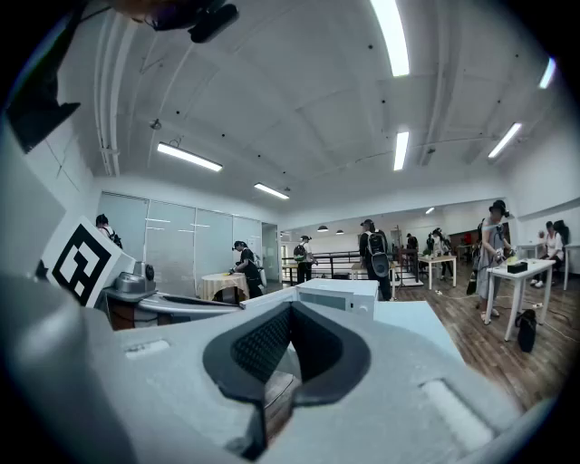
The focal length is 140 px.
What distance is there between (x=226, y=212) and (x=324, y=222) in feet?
10.043

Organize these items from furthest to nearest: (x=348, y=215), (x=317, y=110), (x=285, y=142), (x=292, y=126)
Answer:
(x=348, y=215) → (x=285, y=142) → (x=292, y=126) → (x=317, y=110)

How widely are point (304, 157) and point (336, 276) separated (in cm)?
331.0

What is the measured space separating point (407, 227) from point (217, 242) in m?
5.766

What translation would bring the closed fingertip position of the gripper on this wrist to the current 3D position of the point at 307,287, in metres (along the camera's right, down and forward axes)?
(0.094, 0.252, 0.619)

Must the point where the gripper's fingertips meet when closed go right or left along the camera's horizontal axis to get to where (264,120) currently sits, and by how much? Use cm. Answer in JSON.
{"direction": "left", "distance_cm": 52.6}

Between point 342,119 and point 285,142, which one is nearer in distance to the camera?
point 342,119

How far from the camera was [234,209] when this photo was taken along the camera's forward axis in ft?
12.624

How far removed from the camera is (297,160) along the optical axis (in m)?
3.403

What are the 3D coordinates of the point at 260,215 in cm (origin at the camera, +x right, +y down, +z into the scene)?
(-109.0, -61.3, 464.8)

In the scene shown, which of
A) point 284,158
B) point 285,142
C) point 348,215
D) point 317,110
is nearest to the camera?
point 317,110

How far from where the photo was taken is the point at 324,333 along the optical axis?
0.065m

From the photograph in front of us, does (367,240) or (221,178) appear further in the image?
(221,178)

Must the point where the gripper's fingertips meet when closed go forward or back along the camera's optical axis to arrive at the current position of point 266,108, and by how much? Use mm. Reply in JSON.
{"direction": "forward", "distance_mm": 1801}

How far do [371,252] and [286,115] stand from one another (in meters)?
2.994

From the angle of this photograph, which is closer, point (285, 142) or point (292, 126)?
point (292, 126)

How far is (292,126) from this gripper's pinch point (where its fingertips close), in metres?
3.132

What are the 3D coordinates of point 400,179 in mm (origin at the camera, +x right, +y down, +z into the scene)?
(3054, -1500, 3127)

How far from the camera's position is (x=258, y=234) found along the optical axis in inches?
175.93

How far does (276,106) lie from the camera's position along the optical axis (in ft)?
6.203

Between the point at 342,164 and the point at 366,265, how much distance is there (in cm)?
281.0

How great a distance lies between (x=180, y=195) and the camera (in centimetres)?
265.9

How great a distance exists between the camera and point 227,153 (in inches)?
112.79

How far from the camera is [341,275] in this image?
11.555ft

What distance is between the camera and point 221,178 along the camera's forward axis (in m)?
3.586

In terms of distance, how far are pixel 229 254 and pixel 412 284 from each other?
4.972m

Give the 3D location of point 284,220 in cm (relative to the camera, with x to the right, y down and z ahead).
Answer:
(-30.4, -47.4, 526.1)
